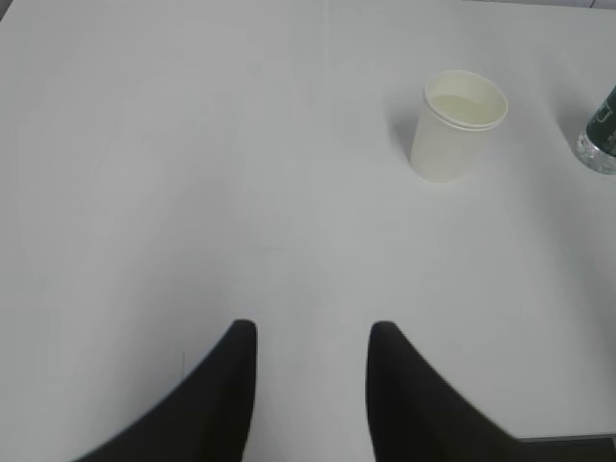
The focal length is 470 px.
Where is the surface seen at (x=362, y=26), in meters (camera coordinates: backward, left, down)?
(-0.611, -0.069, -0.242)

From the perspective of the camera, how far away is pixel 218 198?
16.69 inches

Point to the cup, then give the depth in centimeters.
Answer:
(457, 124), 39.0 centimeters

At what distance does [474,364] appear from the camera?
0.35m

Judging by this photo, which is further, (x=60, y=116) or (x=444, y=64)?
(x=444, y=64)

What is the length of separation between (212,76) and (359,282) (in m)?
0.29

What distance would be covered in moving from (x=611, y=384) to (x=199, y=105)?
0.44 metres

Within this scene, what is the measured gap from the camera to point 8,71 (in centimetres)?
49.9

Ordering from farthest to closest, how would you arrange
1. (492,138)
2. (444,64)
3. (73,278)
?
(444,64)
(492,138)
(73,278)

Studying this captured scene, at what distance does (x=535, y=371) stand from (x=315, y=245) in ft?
0.63

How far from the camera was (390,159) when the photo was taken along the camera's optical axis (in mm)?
473

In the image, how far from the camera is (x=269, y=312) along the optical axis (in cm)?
36.2

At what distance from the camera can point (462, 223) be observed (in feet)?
1.42

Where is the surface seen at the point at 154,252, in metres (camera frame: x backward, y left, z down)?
(-0.385, 0.125, 0.031)

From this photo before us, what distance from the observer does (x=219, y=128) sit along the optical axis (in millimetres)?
478

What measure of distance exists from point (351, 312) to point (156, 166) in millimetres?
224

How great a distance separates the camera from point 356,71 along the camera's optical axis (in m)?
0.55

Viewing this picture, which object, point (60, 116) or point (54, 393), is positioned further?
point (60, 116)
